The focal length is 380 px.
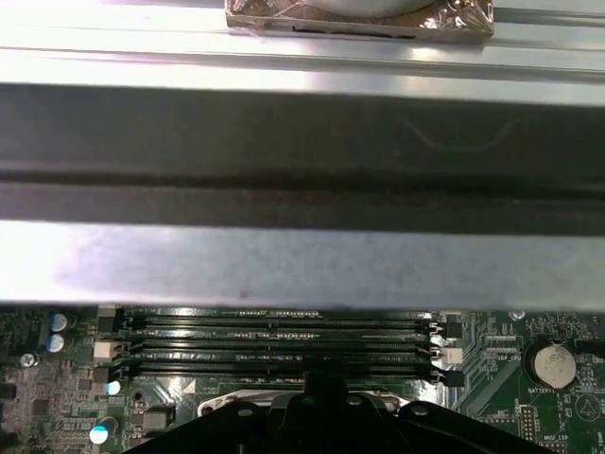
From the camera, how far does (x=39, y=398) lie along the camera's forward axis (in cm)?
17.0

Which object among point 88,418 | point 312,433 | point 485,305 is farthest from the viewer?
point 88,418

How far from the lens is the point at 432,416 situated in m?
0.106

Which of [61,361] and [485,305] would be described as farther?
[61,361]

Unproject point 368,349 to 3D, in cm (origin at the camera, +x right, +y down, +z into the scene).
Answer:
(3.1, 5.6, 17.7)

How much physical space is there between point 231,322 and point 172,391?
41 millimetres

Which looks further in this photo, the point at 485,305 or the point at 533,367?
the point at 533,367

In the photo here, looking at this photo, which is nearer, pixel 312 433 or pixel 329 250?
pixel 329 250

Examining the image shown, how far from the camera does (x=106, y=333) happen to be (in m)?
0.158

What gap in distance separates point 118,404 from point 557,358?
206 millimetres

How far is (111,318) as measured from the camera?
6.29 inches

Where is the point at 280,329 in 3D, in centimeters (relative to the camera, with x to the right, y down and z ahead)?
(-1.0, 4.6, 17.7)

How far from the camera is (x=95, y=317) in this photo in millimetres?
176

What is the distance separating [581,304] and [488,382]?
17.3 centimetres

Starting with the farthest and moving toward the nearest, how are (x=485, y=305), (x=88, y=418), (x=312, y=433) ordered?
1. (x=88, y=418)
2. (x=312, y=433)
3. (x=485, y=305)

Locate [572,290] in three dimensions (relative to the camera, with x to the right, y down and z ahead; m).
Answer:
(0.024, 0.005, 0.032)

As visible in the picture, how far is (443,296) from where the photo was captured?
0.032 metres

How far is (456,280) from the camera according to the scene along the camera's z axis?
0.105 ft

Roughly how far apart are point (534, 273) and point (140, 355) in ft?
0.577

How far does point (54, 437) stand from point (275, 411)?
0.127 metres

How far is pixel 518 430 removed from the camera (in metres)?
0.176

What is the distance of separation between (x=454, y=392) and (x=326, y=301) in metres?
0.176

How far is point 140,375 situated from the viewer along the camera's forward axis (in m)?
0.172
